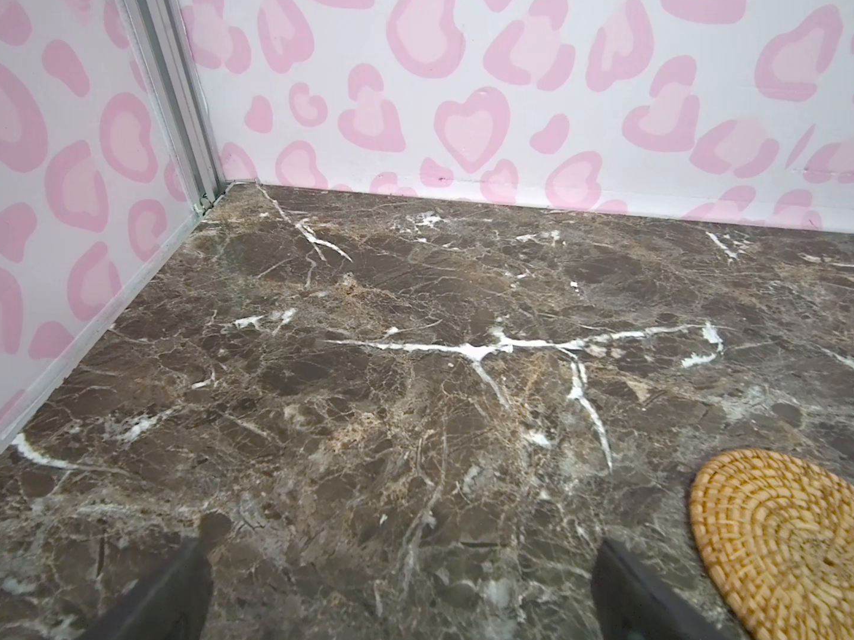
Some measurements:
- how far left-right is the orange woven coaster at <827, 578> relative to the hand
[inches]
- 7.6 in to the right
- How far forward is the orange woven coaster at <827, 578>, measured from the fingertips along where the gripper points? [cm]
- 4.9 cm
